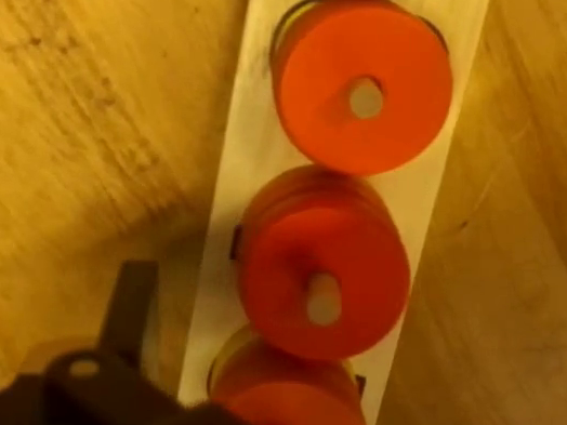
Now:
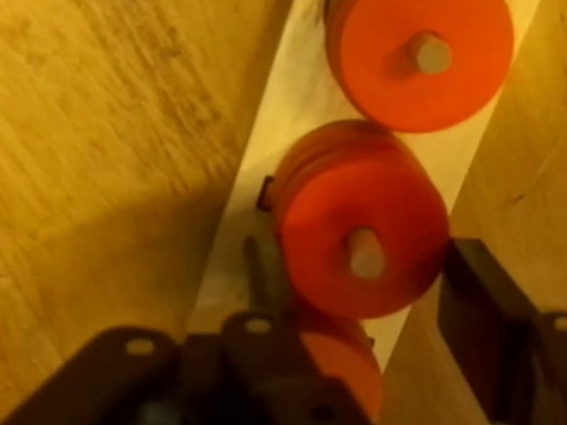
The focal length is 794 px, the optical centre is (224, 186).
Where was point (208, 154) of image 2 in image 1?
[150, 196]
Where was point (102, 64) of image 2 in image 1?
[41, 117]
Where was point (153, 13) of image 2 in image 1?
[85, 65]
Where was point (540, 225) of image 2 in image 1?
[488, 250]
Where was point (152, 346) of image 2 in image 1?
on the gripper
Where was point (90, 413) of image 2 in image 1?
on the gripper
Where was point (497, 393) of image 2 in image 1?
on the gripper
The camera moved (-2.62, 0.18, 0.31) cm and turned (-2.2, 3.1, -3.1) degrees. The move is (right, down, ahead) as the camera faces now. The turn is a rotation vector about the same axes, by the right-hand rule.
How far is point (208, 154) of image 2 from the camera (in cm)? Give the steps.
Same point in image 1: (150, 196)
Lens distortion: small
Without the rotation = (150, 196) rotated by (2.2, -3.1, 3.1) degrees = (107, 160)
Disparity in x = 107 - 208 = -101 px
Pixels from centre = 107 - 224 = -117 px
Depth = (focal length · move right - pixels from centre · move ahead) / disparity = (794 · (-2.62) - (-117) · 0.31) / (-101) = (-2080.28 - (-36.27)) / (-101) = -2044.01 / (-101) = 20.2 cm
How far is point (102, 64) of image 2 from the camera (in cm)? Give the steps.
Same point in image 1: (41, 117)
Lens distortion: small
Without the rotation = (41, 117) rotated by (2.2, -3.1, 3.1) degrees = (-1, 74)
Disparity in x = -1 - 102 = -103 px
Pixels from centre = -1 - 224 = -225 px
Depth = (focal length · move right - pixels from centre · move ahead) / disparity = (794 · (-2.62) - (-225) · 0.31) / (-103) = (-2080.28 - (-69.75)) / (-103) = -2010.53 / (-103) = 19.5 cm
